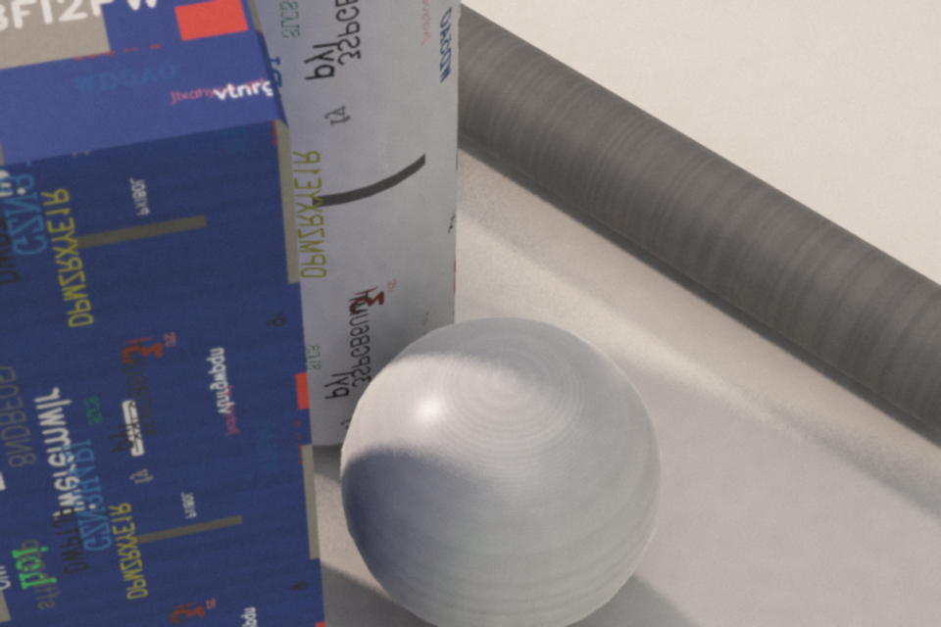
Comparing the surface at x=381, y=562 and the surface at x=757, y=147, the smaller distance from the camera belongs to the surface at x=381, y=562.
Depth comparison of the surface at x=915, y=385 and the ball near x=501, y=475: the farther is the surface at x=915, y=385.
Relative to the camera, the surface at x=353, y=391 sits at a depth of 384 millimeters.
